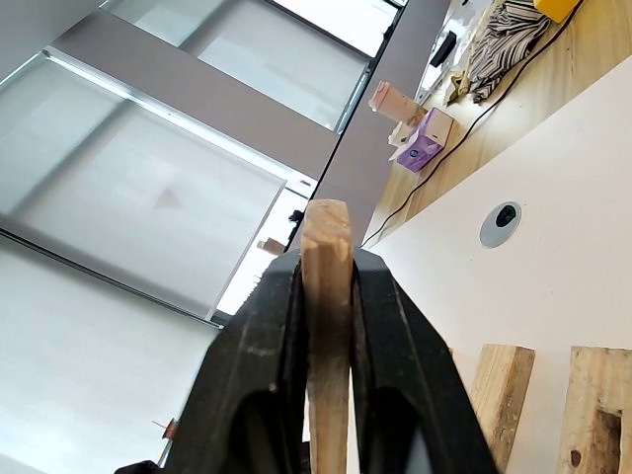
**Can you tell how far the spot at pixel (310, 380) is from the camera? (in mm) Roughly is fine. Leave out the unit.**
88

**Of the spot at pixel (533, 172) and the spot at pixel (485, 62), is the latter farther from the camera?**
Yep.

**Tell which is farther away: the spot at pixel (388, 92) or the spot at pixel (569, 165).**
spot at pixel (388, 92)

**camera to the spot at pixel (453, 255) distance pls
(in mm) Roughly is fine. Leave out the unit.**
410

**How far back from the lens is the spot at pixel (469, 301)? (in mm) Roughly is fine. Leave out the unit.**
335

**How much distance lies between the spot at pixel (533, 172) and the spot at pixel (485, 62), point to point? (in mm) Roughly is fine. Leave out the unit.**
352

